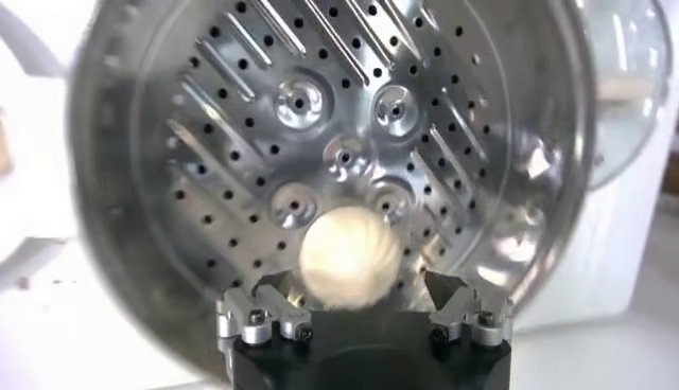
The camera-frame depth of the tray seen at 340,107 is 245 mm.
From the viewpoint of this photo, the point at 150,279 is 206 mm away.
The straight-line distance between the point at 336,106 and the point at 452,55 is 95 mm.
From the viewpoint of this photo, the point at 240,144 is 235 mm away.
